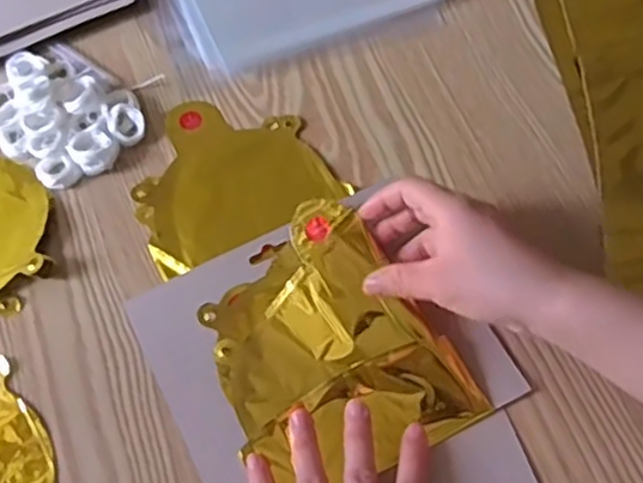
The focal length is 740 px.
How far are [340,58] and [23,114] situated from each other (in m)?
0.224

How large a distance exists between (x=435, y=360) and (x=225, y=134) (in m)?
0.215

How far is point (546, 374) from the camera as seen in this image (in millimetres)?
439

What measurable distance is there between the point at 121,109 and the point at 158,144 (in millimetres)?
33

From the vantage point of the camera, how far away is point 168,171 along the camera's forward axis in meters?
0.509

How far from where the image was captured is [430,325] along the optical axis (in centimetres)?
44.1

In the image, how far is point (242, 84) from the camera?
1.775ft

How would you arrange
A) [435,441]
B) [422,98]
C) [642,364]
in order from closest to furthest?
1. [642,364]
2. [435,441]
3. [422,98]

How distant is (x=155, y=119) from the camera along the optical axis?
527mm

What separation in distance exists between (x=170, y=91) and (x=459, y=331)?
26.6 centimetres

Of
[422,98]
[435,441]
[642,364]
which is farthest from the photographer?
[422,98]

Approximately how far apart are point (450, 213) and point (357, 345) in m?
0.098

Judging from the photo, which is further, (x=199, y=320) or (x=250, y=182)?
(x=250, y=182)

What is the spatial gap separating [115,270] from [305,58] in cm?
20.6

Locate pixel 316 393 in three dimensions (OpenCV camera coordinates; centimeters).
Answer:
(-0.3, 9.1, 43.3)

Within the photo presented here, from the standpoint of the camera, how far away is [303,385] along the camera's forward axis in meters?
0.435

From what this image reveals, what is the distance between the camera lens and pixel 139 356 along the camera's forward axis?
44.6cm

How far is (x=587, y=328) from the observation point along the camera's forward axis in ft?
1.216

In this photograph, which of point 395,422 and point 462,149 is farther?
point 462,149

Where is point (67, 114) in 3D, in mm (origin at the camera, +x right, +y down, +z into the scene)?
(-174, -85, 513)

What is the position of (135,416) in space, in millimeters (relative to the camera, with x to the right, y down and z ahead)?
(-111, 105, 432)

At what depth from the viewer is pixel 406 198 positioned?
42.9 cm
